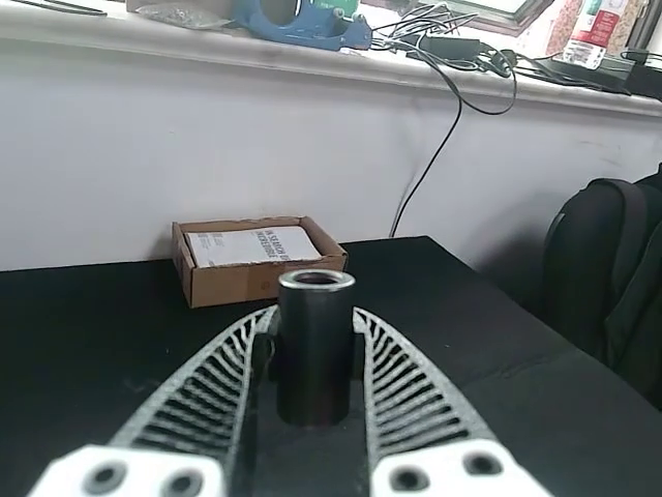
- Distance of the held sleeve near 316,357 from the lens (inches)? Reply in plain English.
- About 4.8 in from the camera.
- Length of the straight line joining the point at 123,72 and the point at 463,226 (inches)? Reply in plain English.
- It comes to 24.1 in.
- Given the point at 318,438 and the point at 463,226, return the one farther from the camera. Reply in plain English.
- It's the point at 463,226.
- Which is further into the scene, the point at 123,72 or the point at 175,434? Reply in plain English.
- That would be the point at 123,72.
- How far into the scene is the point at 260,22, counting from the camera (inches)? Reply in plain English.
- Roughly 20.6 in from the viewpoint.
